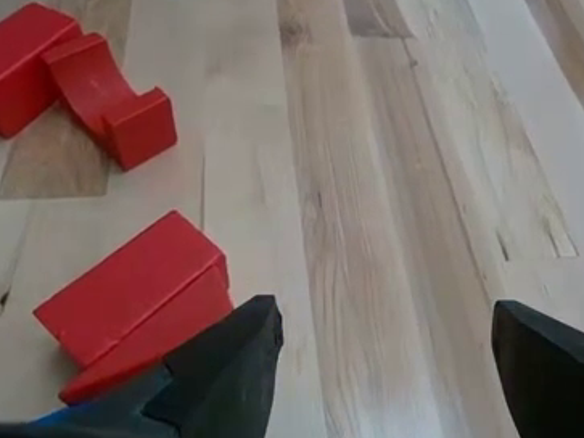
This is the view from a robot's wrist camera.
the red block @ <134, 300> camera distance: 18.5 cm.
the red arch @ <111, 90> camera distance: 26.1 cm.
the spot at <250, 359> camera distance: 8.3 cm.
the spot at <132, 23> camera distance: 31.6 cm.
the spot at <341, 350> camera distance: 20.8 cm.
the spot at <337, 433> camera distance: 19.0 cm.
